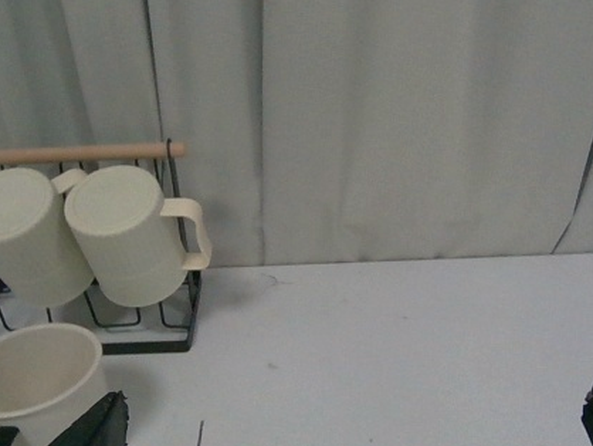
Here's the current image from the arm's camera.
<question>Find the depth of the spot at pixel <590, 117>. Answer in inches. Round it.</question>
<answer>Somewhere near 23 inches.</answer>
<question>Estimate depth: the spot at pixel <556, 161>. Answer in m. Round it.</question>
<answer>I'd estimate 0.60 meters.</answer>
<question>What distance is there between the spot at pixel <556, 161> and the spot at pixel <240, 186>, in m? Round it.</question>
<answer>Somewhere around 0.33 meters.</answer>
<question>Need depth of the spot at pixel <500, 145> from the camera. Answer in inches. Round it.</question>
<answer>23 inches.</answer>
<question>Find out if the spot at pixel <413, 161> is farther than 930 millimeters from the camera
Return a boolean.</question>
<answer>False</answer>
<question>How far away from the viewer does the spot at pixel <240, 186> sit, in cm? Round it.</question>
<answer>59 centimeters, roughly.</answer>
